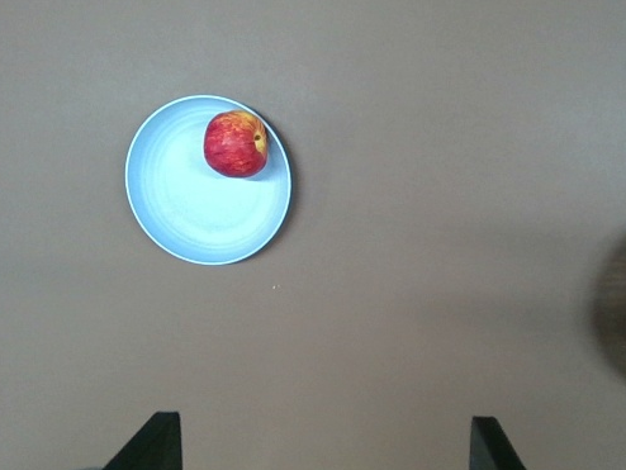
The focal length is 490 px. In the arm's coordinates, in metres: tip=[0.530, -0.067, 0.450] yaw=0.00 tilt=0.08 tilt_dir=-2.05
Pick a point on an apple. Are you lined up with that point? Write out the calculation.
Apple: at (236, 148)
Where the gripper would land: (362, 252)
Error right in the image ≈ -0.129 m
Error up in the image ≈ 0.125 m
Image right, in the arm's axes = (cos(yaw), sin(yaw)) = (cos(0.00), sin(0.00)) = (1.000, 0.000)
Image up, in the arm's axes = (-sin(yaw), cos(yaw)) = (0.000, 1.000)
Move = error right * image right + error up * image up = -0.129 * (1.000, 0.000) + 0.125 * (0.000, 1.000) = (-0.129, 0.125) m
Target = tip + move = (0.530, -0.067) + (-0.129, 0.125) = (0.401, 0.058) m
Distance to move = sqrt((-0.129)^2 + 0.125^2) = 0.180 m
Lined up (within 0.02 m)? 0.180 >= 0.02, so no
